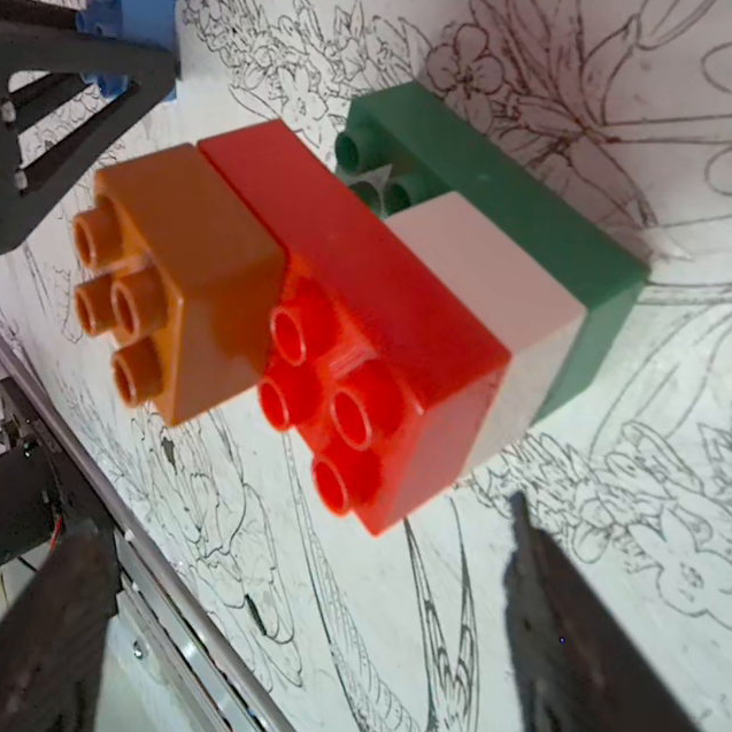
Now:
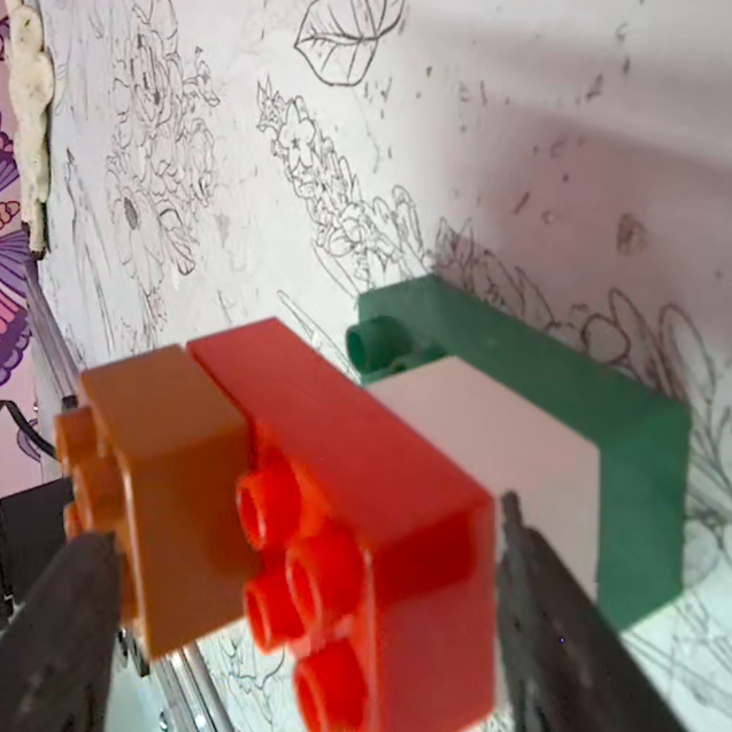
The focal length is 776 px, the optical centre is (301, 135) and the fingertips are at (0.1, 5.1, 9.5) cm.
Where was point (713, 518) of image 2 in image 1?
[561, 143]
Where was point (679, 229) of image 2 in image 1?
out of view
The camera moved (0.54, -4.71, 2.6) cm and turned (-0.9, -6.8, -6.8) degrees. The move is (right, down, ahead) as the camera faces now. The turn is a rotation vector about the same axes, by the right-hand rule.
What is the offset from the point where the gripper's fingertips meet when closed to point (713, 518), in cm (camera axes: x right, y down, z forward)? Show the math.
Match in image 1: (561, 143)
Lens distortion: small
Without the rotation = (561, 143) rotated by (0.9, 6.8, 6.8) degrees = (666, 169)
Parallax in y = 169 − 518 = -349 px
Pixels from centre = 169 − 135 = 34 px
Depth = (focal length × move down − pixels from centre × move ahead) / parallax = (776 × (-4.71) − 34 × 2.6) / (-349) = (-3654.96 − 88.4) / (-349) = -3743.36 / (-349) = 10.7 cm
Right of the camera ≈ 5.7 cm
Down from the camera ≈ 4.9 cm
Offset = (right, down, depth) − fingertips = (5.7, 4.9, 10.7) − (0.1, 5.1, 9.5) = (5.6, -0.2, 1.2) cm
Between the fingers? no
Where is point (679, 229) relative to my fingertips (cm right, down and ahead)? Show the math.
Match in image 1: out of view, so can't triangulate
Estimated depth ≈ 11.5 cm
Right of the camera = (x − centre x) × depth / focal length = (679 − 301) × 11.5 / 776 = 5.6 cm
Down from the camera = (y − centre y) × depth / focal length = (229 − 135) × 11.5 / 776 = 1.4 cm
Offset = (right, down, depth) − fingertips = (5.6, 1.4, 11.5) − (0.1, 5.1, 9.5) = (5.5, -3.7, 2.0) cm
Between the fingers? no
